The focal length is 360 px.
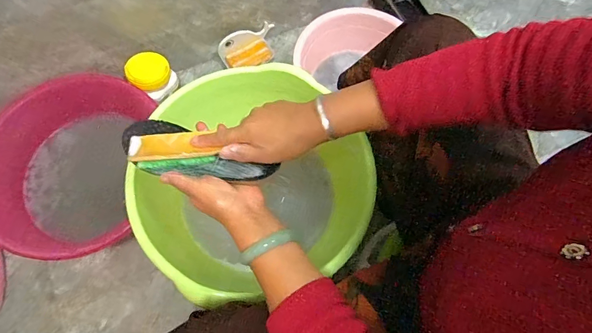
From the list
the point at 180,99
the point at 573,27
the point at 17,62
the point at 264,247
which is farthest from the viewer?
the point at 17,62

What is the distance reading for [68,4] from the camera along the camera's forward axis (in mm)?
653

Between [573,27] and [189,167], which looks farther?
[189,167]

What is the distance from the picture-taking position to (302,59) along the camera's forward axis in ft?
2.977

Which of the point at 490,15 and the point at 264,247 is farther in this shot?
the point at 490,15

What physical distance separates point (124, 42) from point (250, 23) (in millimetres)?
300

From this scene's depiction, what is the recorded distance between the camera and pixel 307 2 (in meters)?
0.916

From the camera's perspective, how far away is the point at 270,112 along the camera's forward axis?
15.79 inches

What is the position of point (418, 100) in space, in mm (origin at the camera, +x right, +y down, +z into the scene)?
(120, -65, 348)

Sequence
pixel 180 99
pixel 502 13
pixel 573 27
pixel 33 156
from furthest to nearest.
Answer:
1. pixel 502 13
2. pixel 33 156
3. pixel 180 99
4. pixel 573 27

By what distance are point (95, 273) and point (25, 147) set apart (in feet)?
1.035

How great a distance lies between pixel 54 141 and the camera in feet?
2.630

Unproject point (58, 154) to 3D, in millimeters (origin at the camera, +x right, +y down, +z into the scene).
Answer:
(-528, -27, 792)

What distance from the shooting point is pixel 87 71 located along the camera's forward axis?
2.615ft

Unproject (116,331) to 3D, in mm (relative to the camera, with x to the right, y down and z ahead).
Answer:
(-364, 335, 720)

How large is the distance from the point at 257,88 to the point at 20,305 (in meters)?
0.674

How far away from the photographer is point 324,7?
95.2 centimetres

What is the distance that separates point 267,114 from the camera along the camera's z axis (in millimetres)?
400

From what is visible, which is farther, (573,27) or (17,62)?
(17,62)

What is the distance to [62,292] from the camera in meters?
0.740

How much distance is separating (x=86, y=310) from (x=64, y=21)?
577 mm

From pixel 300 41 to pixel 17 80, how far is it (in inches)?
24.56

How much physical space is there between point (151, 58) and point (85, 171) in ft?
0.943
